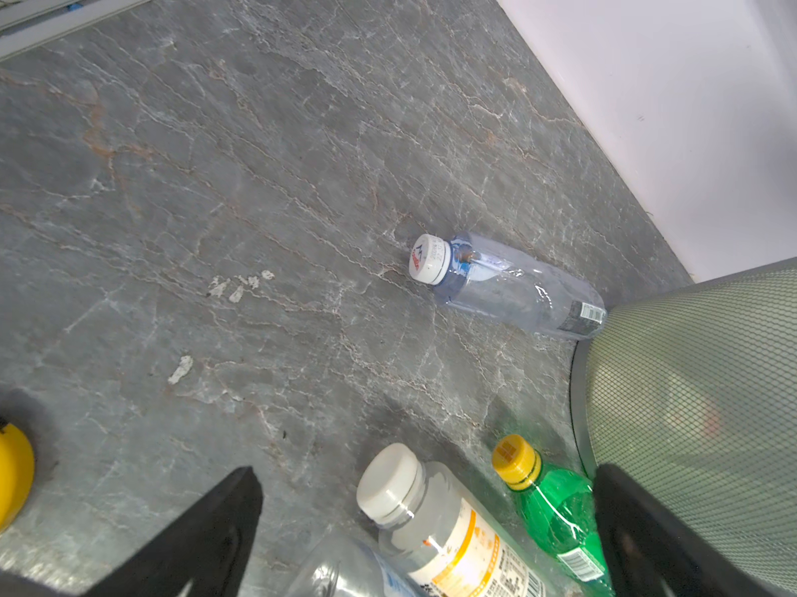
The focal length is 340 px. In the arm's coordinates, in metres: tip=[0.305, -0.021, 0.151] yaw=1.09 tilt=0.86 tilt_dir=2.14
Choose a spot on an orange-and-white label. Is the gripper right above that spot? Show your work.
Orange-and-white label: pixel (478, 570)
Where the gripper would land: (302, 436)
Offset right in the picture ≈ 0.086 m
Offset up in the picture ≈ -0.066 m
Picture right, in the arm's axes = (cos(yaw), sin(yaw)) = (cos(1.09), sin(1.09)) = (0.462, 0.887)
Picture up, in the arm's axes = (-sin(yaw), cos(yaw)) = (-0.887, 0.462)
Move = offset right × picture right + offset up × picture up = 0.086 × (0.462, 0.887) + (-0.066) × (-0.887, 0.462) = (0.098, 0.046) m
New position = tip + move = (0.305, -0.021) + (0.098, 0.046) = (0.403, 0.025) m
Length of the move = √(0.098² + 0.046²) = 0.108 m
Lined up (within 0.02 m)? 0.108 ≥ 0.02, so no
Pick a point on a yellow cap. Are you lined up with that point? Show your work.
Yellow cap: pixel (518, 464)
Where the gripper would land: (302, 436)
Offset right in the picture ≈ 0.134 m
Offset up in the picture ≈ -0.021 m
Picture right, in the arm's axes = (cos(yaw), sin(yaw)) = (cos(1.09), sin(1.09)) = (0.462, 0.887)
Picture up, in the arm's axes = (-sin(yaw), cos(yaw)) = (-0.887, 0.462)
Move = offset right × picture right + offset up × picture up = 0.134 × (0.462, 0.887) + (-0.021) × (-0.887, 0.462) = (0.081, 0.109) m
New position = tip + move = (0.305, -0.021) + (0.081, 0.109) = (0.386, 0.088) m
Length of the move = √(0.081² + 0.109²) = 0.136 m
Lined up (within 0.02 m)? 0.136 ≥ 0.02, so no
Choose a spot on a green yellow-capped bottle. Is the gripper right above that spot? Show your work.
Green yellow-capped bottle: pixel (551, 491)
Where the gripper would land: (302, 436)
Offset right in the picture ≈ 0.163 m
Offset up in the picture ≈ -0.040 m
Picture right, in the arm's axes = (cos(yaw), sin(yaw)) = (cos(1.09), sin(1.09)) = (0.462, 0.887)
Picture up, in the arm's axes = (-sin(yaw), cos(yaw)) = (-0.887, 0.462)
Move = offset right × picture right + offset up × picture up = 0.163 × (0.462, 0.887) + (-0.040) × (-0.887, 0.462) = (0.111, 0.126) m
New position = tip + move = (0.305, -0.021) + (0.111, 0.126) = (0.416, 0.105) m
Length of the move = √(0.111² + 0.126²) = 0.168 m
Lined up (within 0.02 m)? 0.168 ≥ 0.02, so no
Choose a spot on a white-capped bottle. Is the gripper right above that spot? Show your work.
White-capped bottle: pixel (484, 278)
Where the gripper would land: (302, 436)
Offset right in the picture ≈ 0.105 m
Offset up in the picture ≈ 0.097 m
Picture right, in the arm's axes = (cos(yaw), sin(yaw)) = (cos(1.09), sin(1.09)) = (0.462, 0.887)
Picture up, in the arm's axes = (-sin(yaw), cos(yaw)) = (-0.887, 0.462)
Move = offset right × picture right + offset up × picture up = 0.105 × (0.462, 0.887) + 0.097 × (-0.887, 0.462) = (-0.038, 0.138) m
New position = tip + move = (0.305, -0.021) + (-0.038, 0.138) = (0.267, 0.117) m
Length of the move = √((-0.038)² + 0.138²) = 0.143 m
Lined up (within 0.02 m)? 0.143 ≥ 0.02, so no
